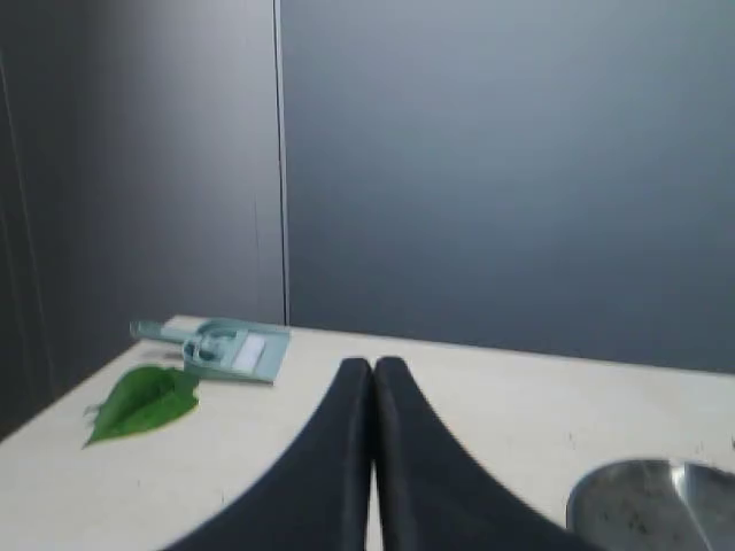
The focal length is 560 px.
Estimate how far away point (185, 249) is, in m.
1.140
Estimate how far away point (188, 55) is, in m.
1.011
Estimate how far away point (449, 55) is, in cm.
91.0
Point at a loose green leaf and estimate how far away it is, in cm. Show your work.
Location: (142, 403)
Opposite edges: (133, 370), (146, 432)
Size in pixels = √((146 - 133)² + (432 - 370)²) = 63 px
Physical size ≈ 6.4 cm
Distance = focal length · physical size / size in pixels = 560 · 6.4 / 63 = 56.9 cm
